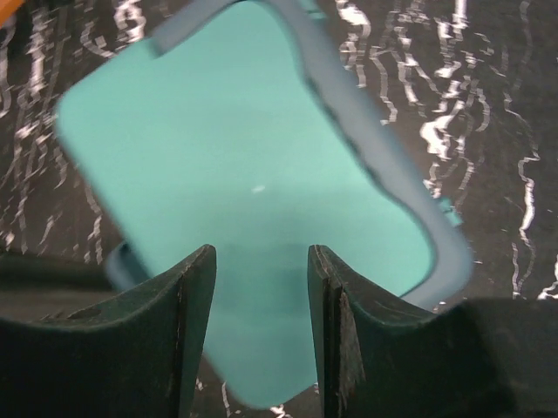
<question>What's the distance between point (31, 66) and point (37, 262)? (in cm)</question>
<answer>23.0cm or so.</answer>
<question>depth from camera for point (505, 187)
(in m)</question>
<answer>0.324m from the camera.</answer>
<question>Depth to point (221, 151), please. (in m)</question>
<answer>About 0.179m from the camera.</answer>
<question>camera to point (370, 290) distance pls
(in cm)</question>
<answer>I'd estimate 9.1cm.</answer>
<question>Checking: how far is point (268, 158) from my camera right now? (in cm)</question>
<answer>About 17.8cm.</answer>
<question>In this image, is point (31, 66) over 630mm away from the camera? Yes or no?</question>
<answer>No.</answer>
